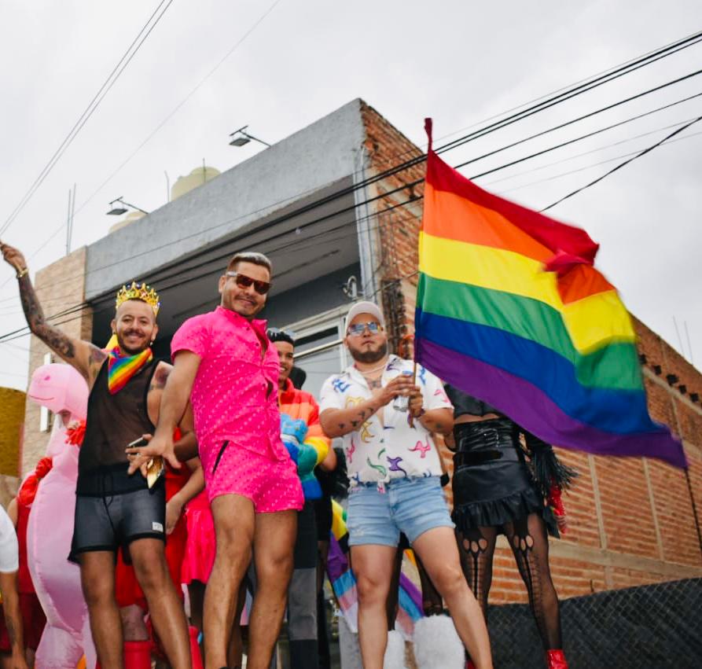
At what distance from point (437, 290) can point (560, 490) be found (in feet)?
4.39

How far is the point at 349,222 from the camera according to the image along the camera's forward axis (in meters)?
8.81

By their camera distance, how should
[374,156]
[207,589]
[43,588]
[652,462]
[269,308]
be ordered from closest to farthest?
1. [207,589]
2. [43,588]
3. [374,156]
4. [269,308]
5. [652,462]

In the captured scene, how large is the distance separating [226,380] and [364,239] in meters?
5.00

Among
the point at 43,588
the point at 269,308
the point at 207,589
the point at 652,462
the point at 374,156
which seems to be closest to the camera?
the point at 207,589

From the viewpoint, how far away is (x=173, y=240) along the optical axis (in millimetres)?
10383

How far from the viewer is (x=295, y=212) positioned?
9070mm

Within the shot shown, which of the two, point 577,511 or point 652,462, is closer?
point 577,511

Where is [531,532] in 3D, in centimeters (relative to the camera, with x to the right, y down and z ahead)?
(95, 104, 400)

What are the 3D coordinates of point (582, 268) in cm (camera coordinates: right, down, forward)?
(131, -37, 431)

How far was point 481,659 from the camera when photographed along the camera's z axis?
3307mm

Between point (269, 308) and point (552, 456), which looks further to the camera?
point (269, 308)

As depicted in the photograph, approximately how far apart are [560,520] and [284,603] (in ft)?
6.24

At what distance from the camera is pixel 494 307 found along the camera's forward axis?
405 centimetres

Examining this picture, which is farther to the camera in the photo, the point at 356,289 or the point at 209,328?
the point at 356,289

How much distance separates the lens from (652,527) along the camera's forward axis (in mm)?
12148

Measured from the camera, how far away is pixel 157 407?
11.9 feet

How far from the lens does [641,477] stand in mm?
12352

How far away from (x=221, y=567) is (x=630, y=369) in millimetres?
2446

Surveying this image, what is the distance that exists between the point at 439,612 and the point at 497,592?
9.36ft

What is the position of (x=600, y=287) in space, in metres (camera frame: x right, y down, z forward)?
(1.42, -0.27, 4.34)

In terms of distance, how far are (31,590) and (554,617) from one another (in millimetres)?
3085

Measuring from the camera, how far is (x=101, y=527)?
3.29 metres
